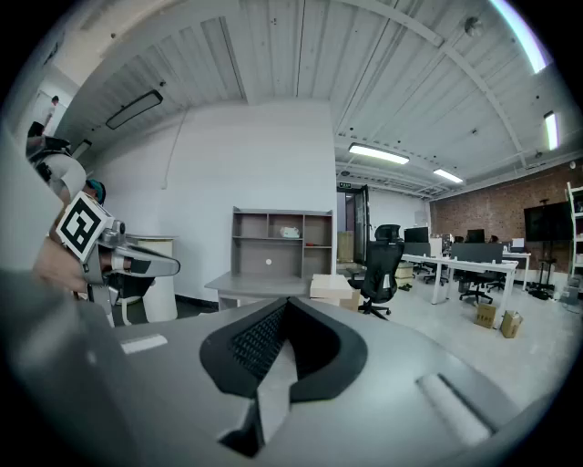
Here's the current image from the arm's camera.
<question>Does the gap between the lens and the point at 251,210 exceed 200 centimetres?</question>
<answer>no</answer>
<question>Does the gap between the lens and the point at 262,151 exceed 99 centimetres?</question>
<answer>yes</answer>
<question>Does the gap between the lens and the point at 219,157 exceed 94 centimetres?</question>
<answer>yes</answer>
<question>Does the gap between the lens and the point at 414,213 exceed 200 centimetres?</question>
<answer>yes</answer>
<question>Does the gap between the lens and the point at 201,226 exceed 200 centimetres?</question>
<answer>no</answer>
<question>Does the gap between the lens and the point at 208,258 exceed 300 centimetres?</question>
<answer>no</answer>
